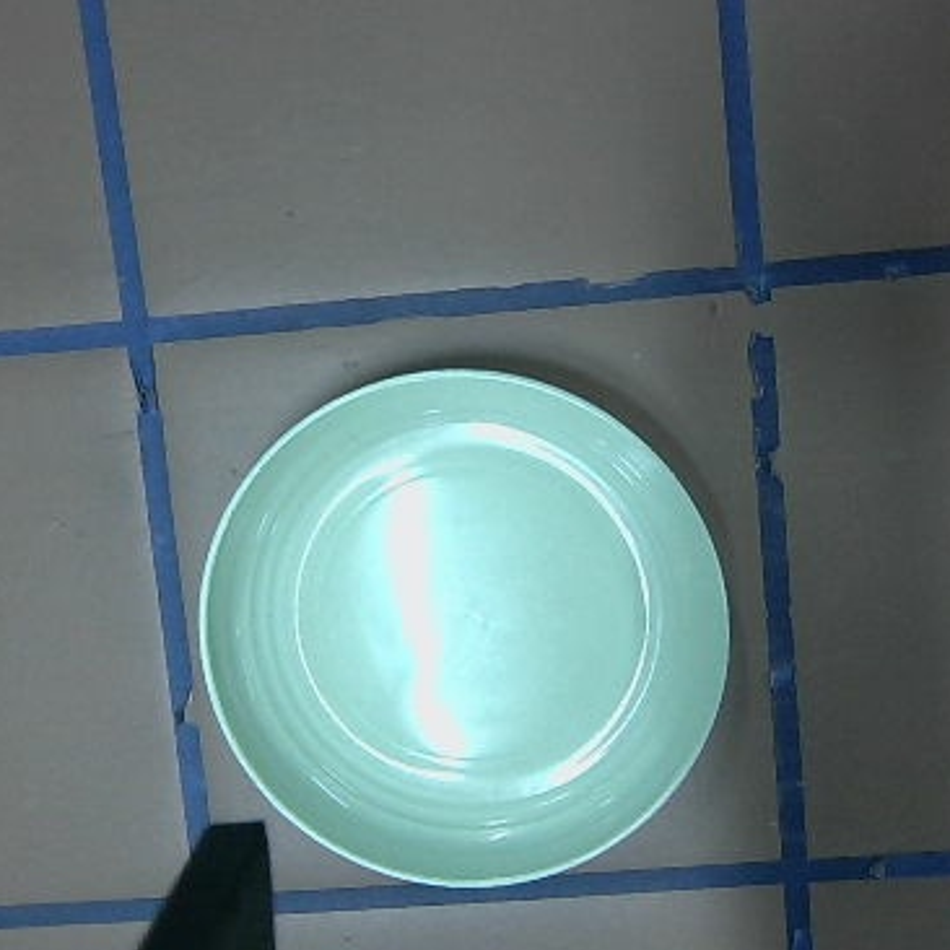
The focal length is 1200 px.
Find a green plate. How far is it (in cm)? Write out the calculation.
Location: (465, 619)
Edges: (278, 443), (649, 813)
Apparent size = sqrt((649 - 278)^2 + (813 - 443)^2) = 524 px
Actual size: about 20.4 cm
Depth = focal length * actual size / apparent size = 1200 * 20.4 / 524 = 46.7 cm
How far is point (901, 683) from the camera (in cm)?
47.6
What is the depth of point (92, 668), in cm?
49.2
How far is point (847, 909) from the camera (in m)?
0.488
